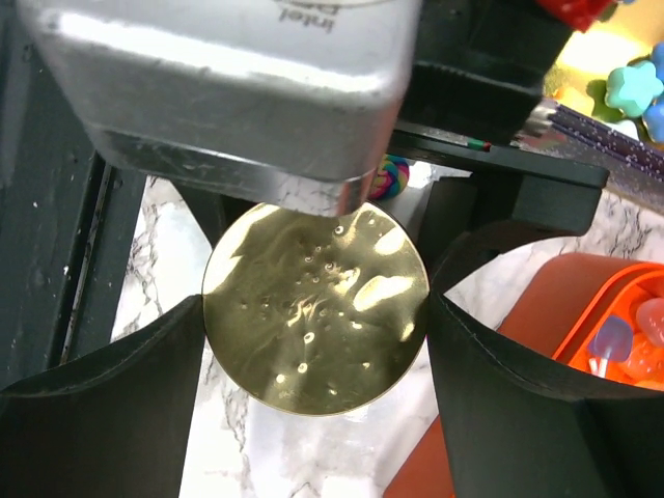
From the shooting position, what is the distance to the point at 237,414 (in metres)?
0.216

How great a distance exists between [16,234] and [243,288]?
0.154 metres

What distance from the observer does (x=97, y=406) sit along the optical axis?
3.02 inches

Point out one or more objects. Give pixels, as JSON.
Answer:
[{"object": "basket", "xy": [623, 296]}]

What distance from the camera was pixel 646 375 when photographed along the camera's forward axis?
0.667 feet

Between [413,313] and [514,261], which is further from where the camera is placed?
[514,261]

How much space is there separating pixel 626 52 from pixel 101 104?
233 mm

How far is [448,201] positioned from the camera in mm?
158

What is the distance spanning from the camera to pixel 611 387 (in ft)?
0.215

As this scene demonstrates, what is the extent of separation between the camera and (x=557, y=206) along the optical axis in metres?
0.099

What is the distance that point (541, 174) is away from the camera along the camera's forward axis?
0.097 m

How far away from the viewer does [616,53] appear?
191mm

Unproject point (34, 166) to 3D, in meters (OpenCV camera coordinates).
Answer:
(-0.156, -0.044, 0.209)

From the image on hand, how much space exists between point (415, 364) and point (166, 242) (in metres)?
0.144

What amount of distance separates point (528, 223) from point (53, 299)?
0.232 metres

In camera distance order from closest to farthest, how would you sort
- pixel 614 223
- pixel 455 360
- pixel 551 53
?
1. pixel 551 53
2. pixel 455 360
3. pixel 614 223

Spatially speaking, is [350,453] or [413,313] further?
[350,453]

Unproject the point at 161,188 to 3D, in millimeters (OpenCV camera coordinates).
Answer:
(-89, -32, 208)
